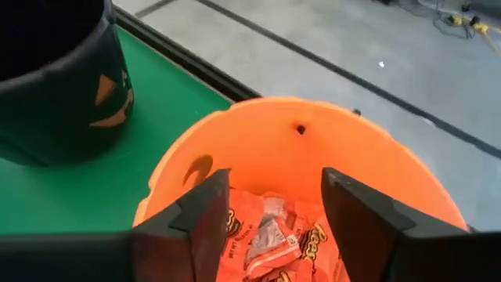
From the gripper camera's point of view, where exactly is the orange-red packet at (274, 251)? Please answer with x, y, z in meters using the axes x right, y up, z backward.
(0.021, -0.096, -0.219)
